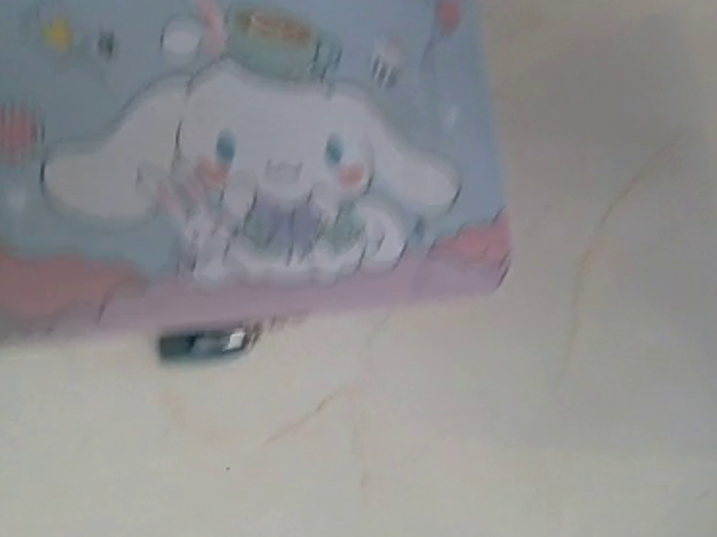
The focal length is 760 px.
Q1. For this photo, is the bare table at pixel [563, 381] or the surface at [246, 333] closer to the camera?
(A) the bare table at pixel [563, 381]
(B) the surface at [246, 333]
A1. B

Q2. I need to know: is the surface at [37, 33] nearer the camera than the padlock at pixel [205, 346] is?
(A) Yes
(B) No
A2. A

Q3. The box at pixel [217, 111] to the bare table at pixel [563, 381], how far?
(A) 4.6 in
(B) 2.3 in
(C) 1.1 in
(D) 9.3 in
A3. D

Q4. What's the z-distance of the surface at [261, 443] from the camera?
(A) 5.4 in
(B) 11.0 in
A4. B

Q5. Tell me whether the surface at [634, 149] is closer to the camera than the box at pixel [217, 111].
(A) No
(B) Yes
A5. A

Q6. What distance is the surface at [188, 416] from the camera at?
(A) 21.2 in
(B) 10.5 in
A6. B

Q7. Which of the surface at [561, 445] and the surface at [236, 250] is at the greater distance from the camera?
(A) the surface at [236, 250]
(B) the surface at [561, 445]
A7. B

